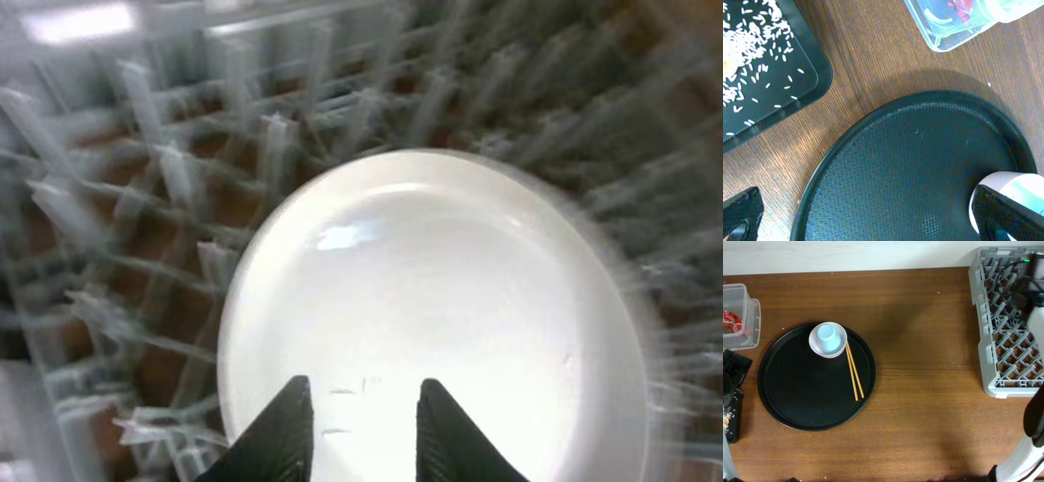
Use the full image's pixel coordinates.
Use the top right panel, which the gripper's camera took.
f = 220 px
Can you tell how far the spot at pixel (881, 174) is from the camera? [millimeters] 264 mm
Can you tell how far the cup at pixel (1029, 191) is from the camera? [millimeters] 290 mm
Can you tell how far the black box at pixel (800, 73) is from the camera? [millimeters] 222 mm
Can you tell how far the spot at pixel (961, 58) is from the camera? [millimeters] 300 mm
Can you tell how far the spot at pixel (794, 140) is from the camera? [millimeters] 228 mm
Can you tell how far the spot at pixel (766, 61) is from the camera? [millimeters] 208 mm
